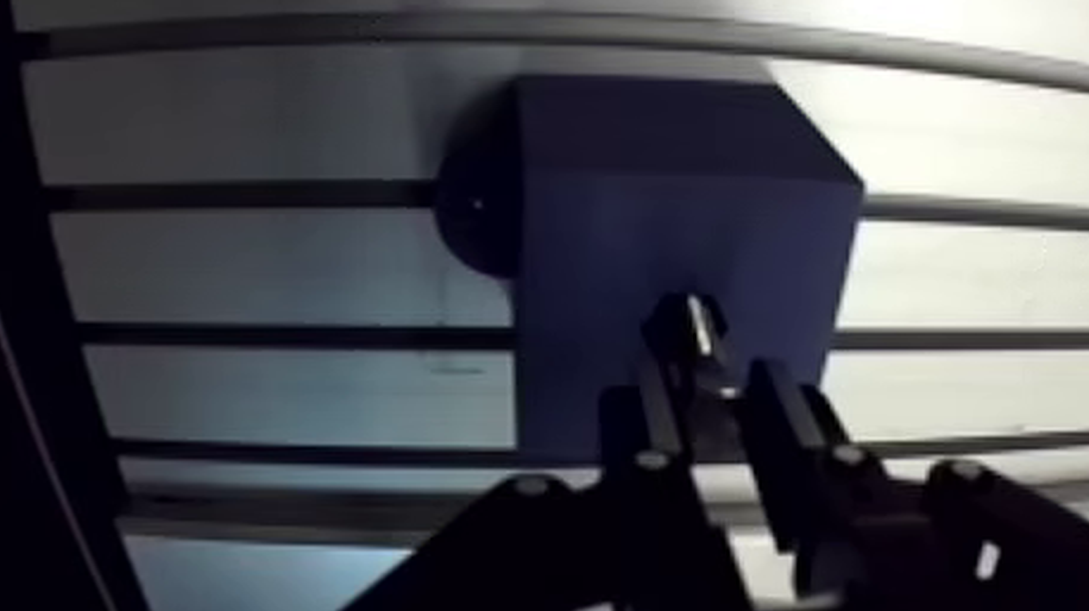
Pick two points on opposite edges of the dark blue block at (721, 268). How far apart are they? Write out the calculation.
Physical size: about 7.4 cm
Edge pixels: (519, 268), (845, 268)
Apparent size = 845 - 519 = 326 px
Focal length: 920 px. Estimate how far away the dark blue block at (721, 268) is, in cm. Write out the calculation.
Depth = focal length * physical size / apparent size = 920 * 7.4 / 326 = 20.9 cm
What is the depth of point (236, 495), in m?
0.323
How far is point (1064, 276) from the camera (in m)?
0.289
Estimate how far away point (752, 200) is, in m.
0.192
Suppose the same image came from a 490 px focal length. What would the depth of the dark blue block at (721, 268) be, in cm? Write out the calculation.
Depth = focal length * physical size / apparent size = 490 * 7.4 / 326 = 11.1 cm
